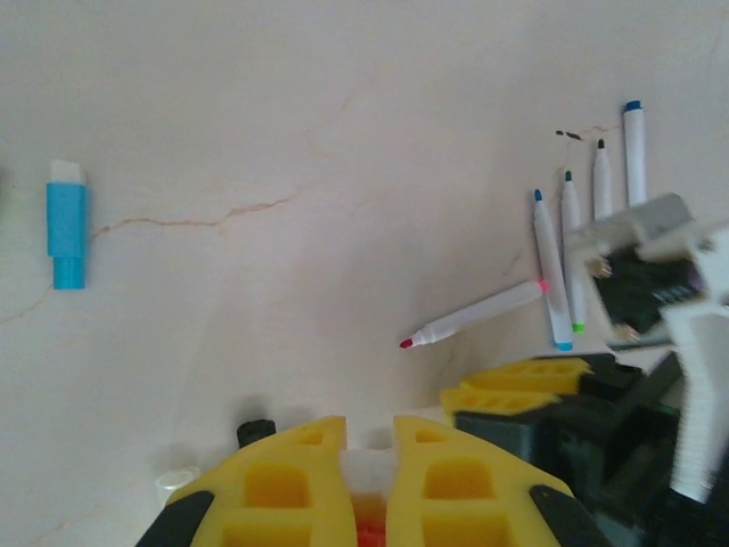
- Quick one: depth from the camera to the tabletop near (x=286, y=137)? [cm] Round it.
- 18 centimetres
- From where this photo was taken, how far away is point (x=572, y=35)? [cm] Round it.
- 25 centimetres
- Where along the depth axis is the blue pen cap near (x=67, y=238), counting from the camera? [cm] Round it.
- 15 centimetres
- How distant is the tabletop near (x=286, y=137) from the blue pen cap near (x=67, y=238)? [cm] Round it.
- 9 centimetres
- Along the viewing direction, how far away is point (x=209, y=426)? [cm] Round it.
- 17 centimetres
